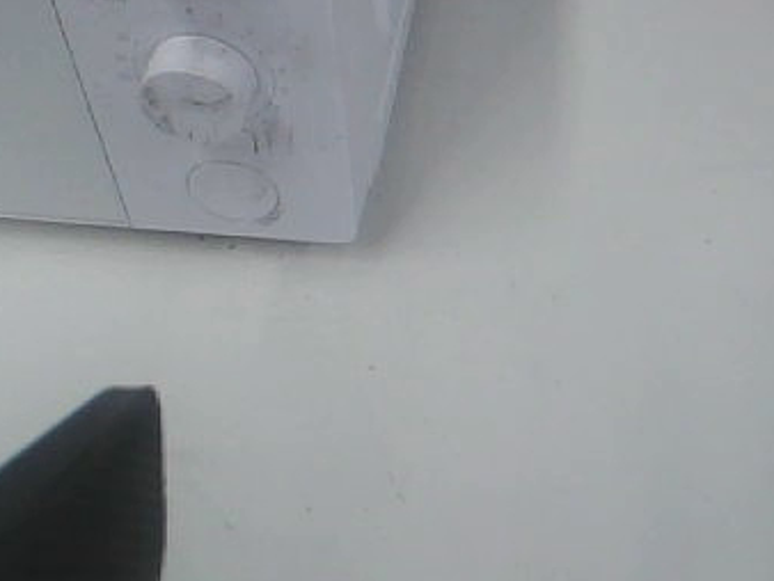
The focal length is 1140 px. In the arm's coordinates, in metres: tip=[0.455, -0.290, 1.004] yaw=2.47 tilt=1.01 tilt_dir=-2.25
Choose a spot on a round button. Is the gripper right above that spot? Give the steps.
Round button: pixel (239, 193)
Going straight down, the gripper lands: below the picture
Offset right in the picture ≈ -0.089 m
Offset up in the picture ≈ 0.214 m
Picture right, in the arm's axes = (cos(yaw), sin(yaw)) = (cos(2.47), sin(2.47)) = (-0.783, 0.622)
Picture up, in the arm's axes = (-sin(yaw), cos(yaw)) = (-0.622, -0.783)
Move = offset right · picture right + offset up · picture up = -0.089 · (-0.783, 0.622) + 0.214 · (-0.622, -0.783) = (-0.063, -0.223) m
New position = tip + move = (0.455, -0.290) + (-0.063, -0.223) = (0.392, -0.513) m
Distance to move = √((-0.063)² + (-0.223)²) = 0.232 m
Lined up (within 0.02 m)? 0.232 ≥ 0.02, so no
